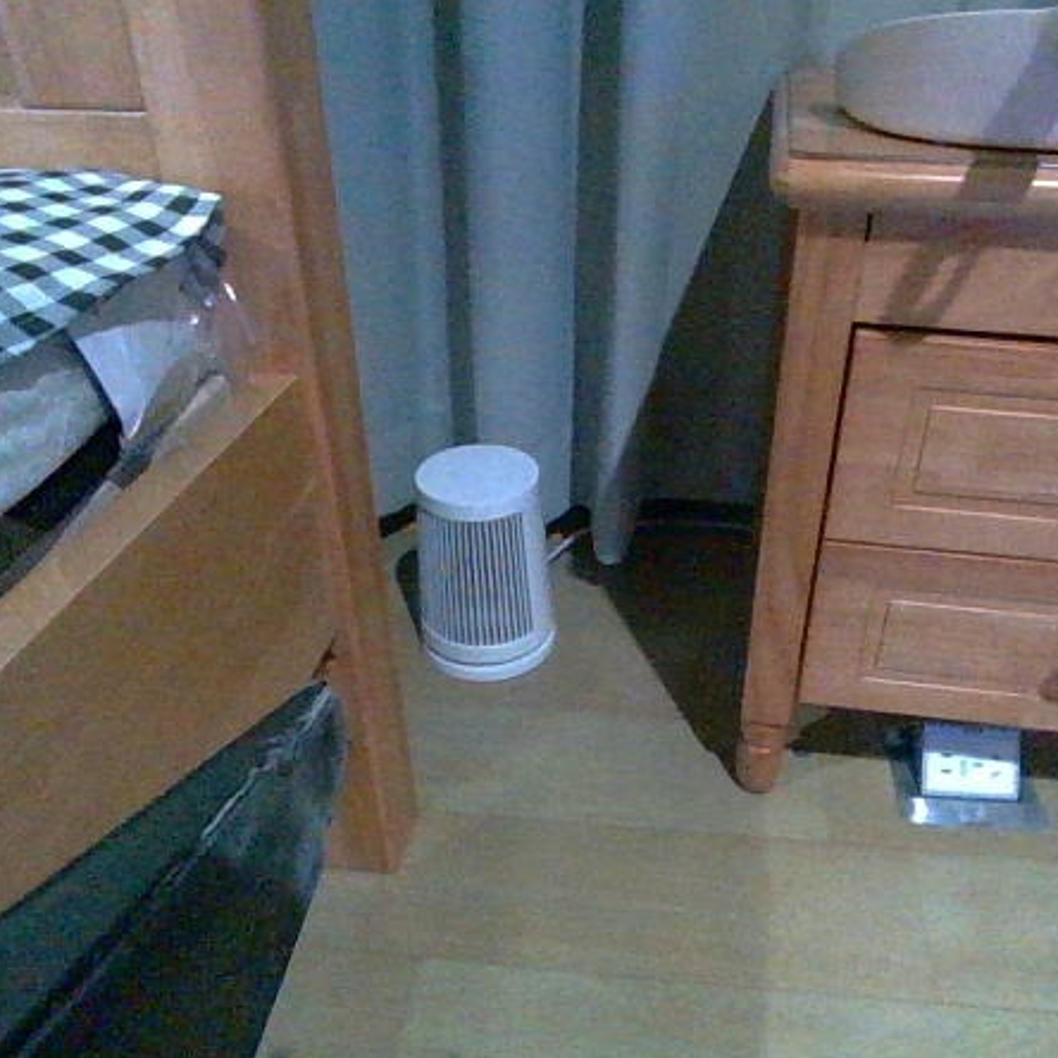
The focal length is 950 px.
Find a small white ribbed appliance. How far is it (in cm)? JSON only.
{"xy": [482, 561], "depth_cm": 83.2}
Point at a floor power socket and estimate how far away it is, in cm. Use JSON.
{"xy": [968, 775], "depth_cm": 73.0}
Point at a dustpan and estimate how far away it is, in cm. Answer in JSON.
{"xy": [1042, 82], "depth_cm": 48.1}
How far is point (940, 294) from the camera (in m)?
0.52
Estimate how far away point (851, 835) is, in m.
0.72
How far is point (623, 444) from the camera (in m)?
0.89
